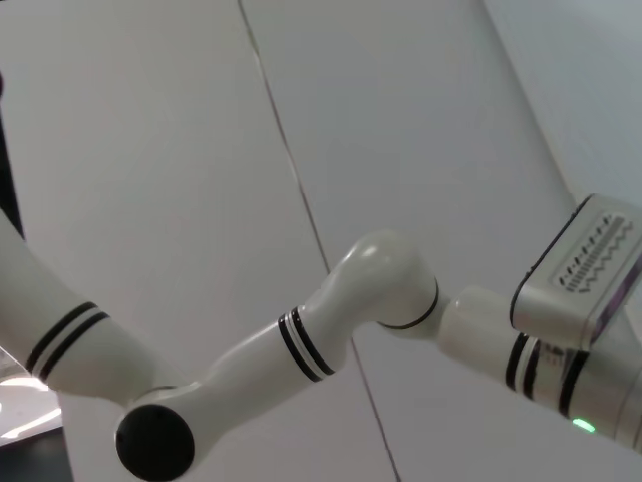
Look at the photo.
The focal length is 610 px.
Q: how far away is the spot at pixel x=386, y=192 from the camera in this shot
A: 35.3 inches
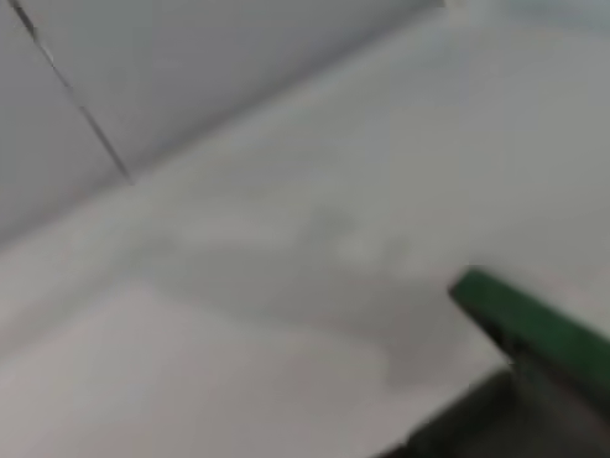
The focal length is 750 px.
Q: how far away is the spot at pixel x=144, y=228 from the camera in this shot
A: 24.7 inches
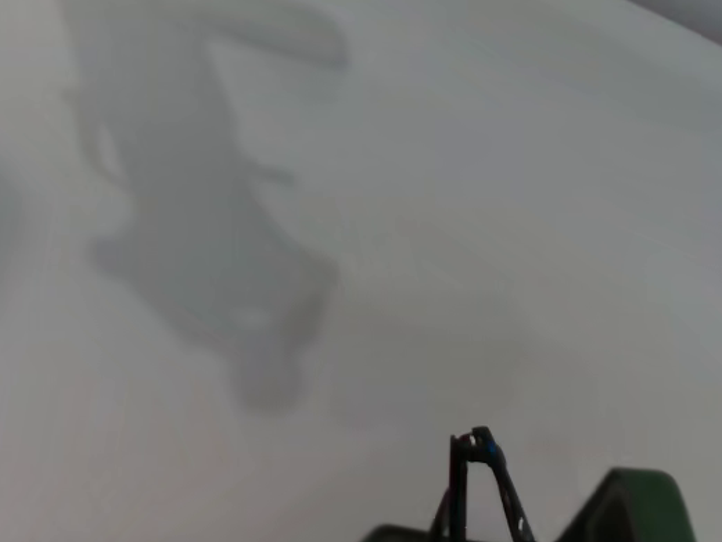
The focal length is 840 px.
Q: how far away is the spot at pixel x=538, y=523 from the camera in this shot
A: 12.4 inches
